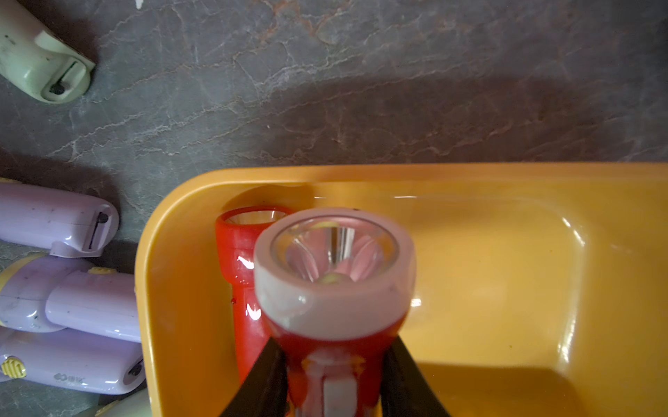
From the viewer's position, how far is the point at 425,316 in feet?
0.515

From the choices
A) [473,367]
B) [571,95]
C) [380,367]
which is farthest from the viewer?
[473,367]

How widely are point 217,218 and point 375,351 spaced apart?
3.69 inches

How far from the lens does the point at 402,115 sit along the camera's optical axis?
0.144m

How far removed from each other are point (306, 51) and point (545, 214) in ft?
0.558

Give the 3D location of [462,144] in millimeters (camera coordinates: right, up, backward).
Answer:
(81, 34, -143)

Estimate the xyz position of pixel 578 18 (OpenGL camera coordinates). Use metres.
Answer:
(0.135, 0.095, -0.127)

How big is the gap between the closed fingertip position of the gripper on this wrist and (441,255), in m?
0.091

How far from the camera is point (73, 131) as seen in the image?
169mm

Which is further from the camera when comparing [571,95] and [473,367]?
[473,367]

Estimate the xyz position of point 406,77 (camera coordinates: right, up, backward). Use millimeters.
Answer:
(46, 71, -141)

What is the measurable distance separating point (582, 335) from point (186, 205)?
231 mm

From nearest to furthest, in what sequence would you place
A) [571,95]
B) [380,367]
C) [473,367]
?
[380,367], [571,95], [473,367]

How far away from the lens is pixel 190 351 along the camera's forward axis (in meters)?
0.126

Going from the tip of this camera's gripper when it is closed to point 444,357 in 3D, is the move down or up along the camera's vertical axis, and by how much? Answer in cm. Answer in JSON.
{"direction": "down", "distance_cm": 4.7}

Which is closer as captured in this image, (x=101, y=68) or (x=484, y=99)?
(x=484, y=99)

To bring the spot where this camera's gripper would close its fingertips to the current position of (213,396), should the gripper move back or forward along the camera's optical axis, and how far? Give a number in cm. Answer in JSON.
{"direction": "forward", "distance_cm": 4.2}

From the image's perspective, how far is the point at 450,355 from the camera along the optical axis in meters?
0.159

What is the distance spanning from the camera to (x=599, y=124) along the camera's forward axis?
13.3 cm

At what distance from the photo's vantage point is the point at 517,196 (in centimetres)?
13.9

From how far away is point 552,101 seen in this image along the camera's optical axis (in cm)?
13.4

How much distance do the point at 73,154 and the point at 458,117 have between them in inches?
10.54

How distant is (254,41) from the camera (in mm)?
147

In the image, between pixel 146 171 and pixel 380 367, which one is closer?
pixel 380 367

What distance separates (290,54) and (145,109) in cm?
10.7

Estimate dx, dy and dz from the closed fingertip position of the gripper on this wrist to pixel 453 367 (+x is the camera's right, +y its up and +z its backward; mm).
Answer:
(84, -53, -64)

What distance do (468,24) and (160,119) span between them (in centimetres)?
20.2
